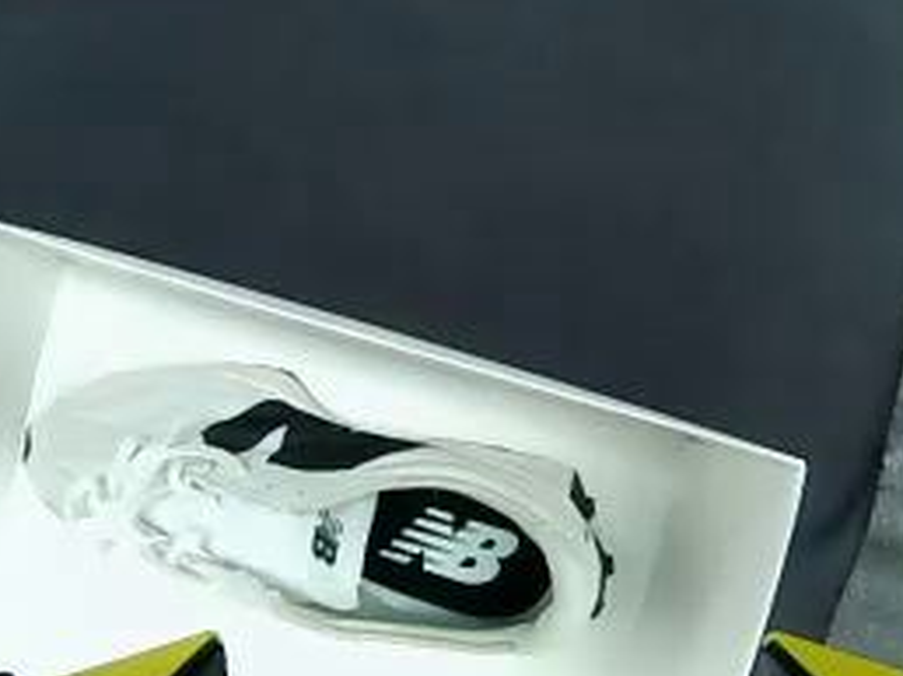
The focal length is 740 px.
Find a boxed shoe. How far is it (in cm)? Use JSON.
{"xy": [313, 506], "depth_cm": 28.5}
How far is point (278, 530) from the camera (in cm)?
28.4
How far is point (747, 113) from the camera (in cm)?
38.8
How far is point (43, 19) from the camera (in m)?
0.385
